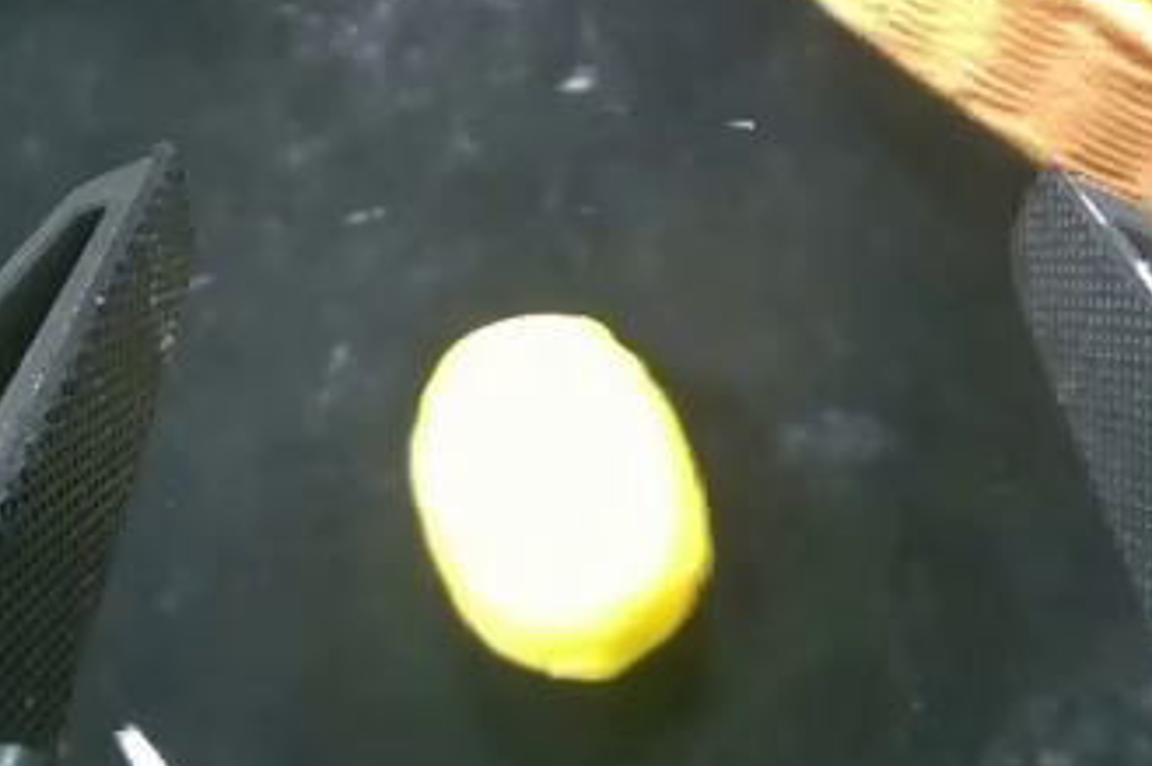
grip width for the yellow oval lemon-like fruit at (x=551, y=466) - 6.0 cm
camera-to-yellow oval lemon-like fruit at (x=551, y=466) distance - 24.4 cm
